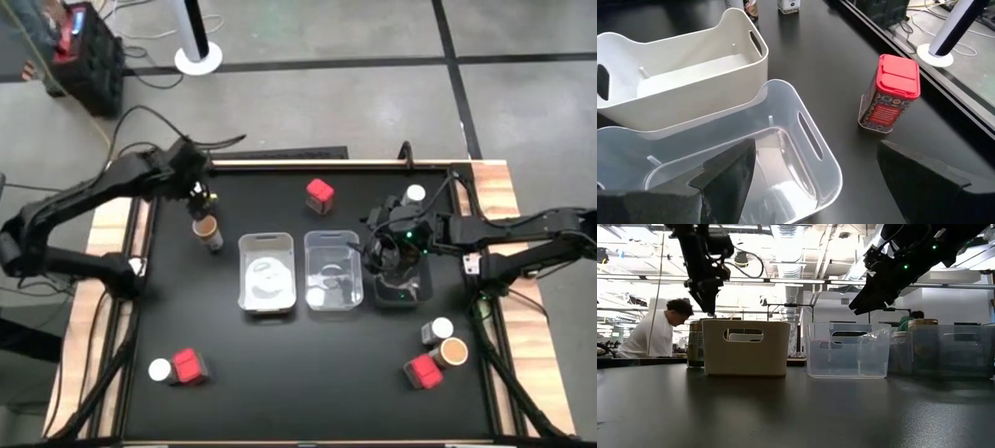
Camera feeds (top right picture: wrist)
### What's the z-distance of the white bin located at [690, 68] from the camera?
13.2 inches

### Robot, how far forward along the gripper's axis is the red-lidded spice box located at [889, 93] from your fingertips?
4.6 inches

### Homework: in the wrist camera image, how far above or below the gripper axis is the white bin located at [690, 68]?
Up by 0.3 inches

